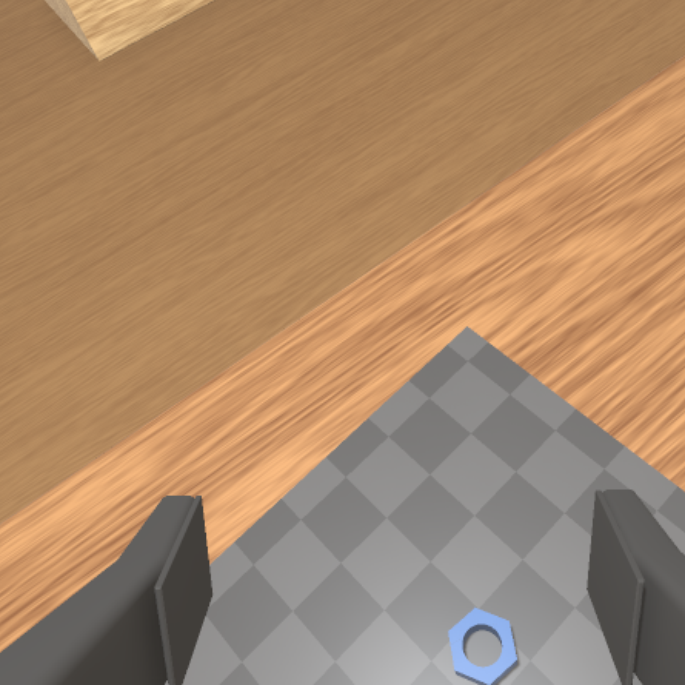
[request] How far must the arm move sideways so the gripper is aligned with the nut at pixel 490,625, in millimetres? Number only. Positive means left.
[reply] -48
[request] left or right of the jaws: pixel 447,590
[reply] right
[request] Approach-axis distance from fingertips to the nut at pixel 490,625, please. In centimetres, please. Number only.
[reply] 20.5
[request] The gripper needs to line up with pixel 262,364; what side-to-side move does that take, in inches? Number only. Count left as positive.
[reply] +3.6
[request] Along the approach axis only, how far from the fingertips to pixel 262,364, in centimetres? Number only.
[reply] 36.6
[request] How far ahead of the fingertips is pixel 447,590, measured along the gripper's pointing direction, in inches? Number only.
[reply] 9.2
